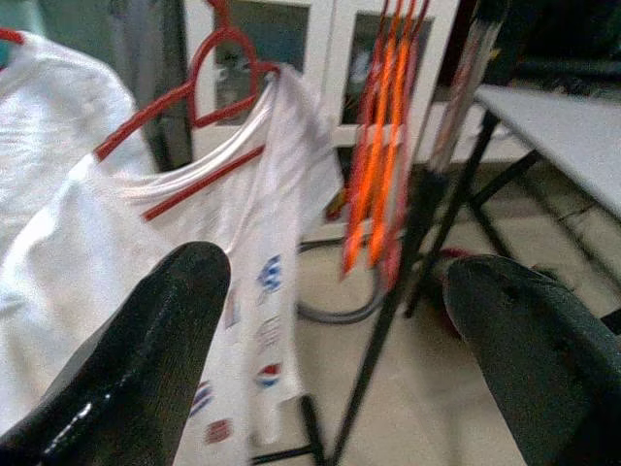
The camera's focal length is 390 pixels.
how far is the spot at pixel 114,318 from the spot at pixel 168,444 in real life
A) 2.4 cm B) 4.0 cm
A
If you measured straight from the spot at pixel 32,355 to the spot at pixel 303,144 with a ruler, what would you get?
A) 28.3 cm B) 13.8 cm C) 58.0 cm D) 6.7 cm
A
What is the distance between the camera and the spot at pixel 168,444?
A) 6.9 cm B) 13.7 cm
A
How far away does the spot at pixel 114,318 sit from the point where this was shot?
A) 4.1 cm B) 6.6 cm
B
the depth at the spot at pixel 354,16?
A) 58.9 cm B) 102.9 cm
B
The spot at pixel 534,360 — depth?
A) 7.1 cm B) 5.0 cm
A
